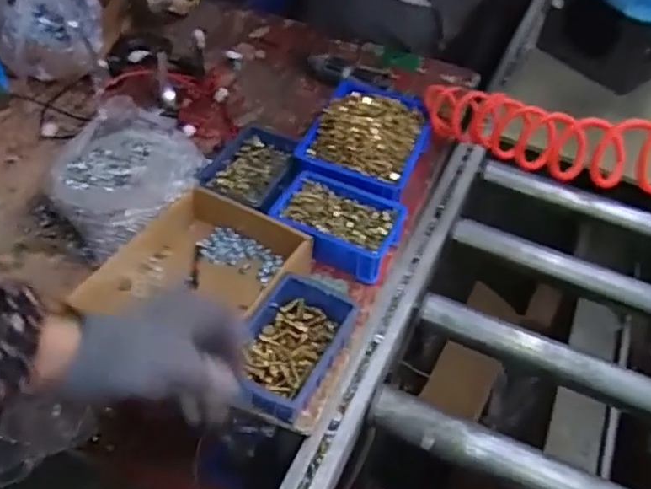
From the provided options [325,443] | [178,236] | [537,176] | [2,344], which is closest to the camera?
[2,344]

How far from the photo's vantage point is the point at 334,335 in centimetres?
65.7

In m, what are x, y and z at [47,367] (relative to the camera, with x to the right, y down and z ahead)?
(-0.173, 0.076, 0.395)

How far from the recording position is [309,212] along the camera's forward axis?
0.776 metres

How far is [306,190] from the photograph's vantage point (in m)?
0.789

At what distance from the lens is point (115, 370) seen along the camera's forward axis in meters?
0.430

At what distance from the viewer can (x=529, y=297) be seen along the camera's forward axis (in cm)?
121.7

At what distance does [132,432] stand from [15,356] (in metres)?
0.780

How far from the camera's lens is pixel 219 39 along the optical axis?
1146 mm

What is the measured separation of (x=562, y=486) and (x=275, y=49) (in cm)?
81.1

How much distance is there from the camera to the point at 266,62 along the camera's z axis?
1092mm

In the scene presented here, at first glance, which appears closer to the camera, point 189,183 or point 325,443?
point 325,443

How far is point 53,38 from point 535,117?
29.77 inches

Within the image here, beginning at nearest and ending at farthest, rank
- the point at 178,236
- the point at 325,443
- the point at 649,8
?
1. the point at 325,443
2. the point at 178,236
3. the point at 649,8

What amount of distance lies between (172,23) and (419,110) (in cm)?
50.9

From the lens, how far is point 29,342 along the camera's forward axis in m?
0.391

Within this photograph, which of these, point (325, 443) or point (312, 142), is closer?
point (325, 443)

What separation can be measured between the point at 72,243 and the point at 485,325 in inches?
20.26

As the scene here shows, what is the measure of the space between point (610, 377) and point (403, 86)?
54.5 centimetres

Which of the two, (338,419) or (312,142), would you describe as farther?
(312,142)

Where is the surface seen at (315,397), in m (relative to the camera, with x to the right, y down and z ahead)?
(-0.010, 0.156, 0.644)

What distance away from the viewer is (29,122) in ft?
3.026

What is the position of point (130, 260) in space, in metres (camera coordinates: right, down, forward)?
(-0.233, 0.019, 0.751)
